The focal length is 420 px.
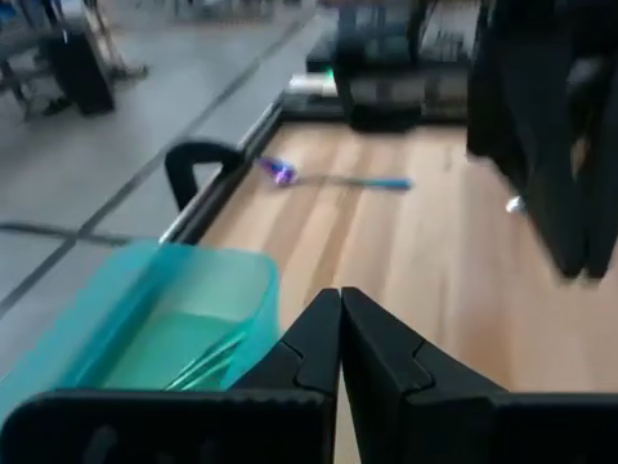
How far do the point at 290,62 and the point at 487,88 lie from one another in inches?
151.95

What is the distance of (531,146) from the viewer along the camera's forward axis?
0.13 metres

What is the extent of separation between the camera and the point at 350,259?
14.47 inches

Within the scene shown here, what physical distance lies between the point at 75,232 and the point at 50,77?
2223mm

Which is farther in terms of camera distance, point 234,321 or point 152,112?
point 152,112

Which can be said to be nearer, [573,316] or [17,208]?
[573,316]

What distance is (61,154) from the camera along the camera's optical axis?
2780mm

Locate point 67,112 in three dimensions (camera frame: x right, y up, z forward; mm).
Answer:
(-1982, 978, 3389)

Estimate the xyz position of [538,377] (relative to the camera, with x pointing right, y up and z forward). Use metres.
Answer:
(0.147, -0.092, 0.264)

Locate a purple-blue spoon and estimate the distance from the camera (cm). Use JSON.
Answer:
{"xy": [335, 182], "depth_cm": 46.8}

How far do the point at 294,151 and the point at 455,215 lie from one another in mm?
227

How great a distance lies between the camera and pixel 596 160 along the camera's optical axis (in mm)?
123

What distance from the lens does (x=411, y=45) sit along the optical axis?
0.17 m

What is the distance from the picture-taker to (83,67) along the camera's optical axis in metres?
3.06

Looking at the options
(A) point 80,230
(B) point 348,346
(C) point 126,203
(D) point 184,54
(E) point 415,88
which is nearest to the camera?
(B) point 348,346

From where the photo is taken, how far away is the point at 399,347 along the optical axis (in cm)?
7.2

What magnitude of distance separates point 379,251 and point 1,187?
2.90 metres

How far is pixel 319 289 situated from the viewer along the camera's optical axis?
34.5cm
